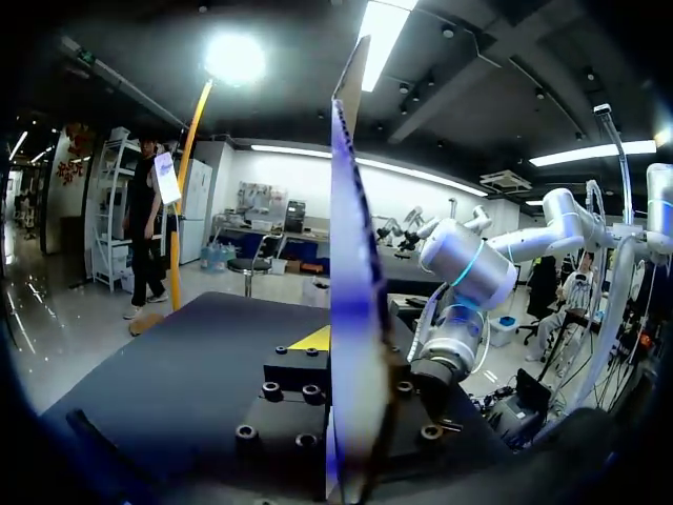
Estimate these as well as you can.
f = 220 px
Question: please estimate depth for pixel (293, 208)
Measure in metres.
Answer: 4.363 m.

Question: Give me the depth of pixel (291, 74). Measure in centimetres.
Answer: I'd estimate 258.4 cm.

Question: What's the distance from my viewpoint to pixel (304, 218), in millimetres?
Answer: It's 4747 mm away.

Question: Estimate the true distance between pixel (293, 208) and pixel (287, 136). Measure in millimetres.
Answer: I get 1679 mm.

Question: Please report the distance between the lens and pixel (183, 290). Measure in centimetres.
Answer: Roughly 232.0 cm.

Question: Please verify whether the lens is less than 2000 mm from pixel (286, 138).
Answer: no

